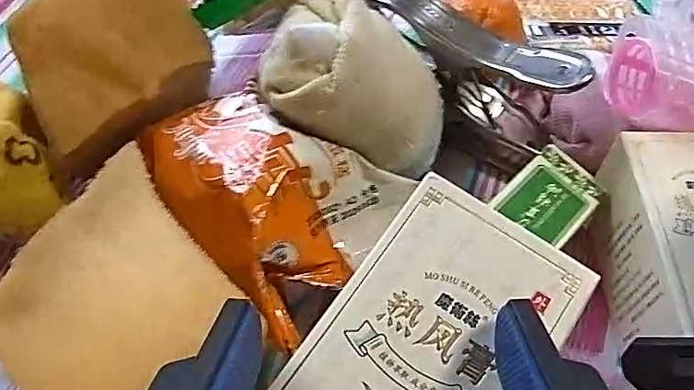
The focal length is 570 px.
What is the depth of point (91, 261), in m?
0.15
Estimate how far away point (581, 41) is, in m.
0.28
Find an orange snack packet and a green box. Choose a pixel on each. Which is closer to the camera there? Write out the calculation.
Orange snack packet: at (240, 182), depth ≈ 17.0 cm
Green box: at (547, 195), depth ≈ 21.1 cm
Depths: 17.0 < 21.1
Answer: orange snack packet
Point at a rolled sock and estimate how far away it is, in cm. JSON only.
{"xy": [352, 78], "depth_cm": 18.3}
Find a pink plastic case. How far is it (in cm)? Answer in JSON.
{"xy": [681, 78], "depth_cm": 20.6}
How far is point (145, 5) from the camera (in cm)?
19.3
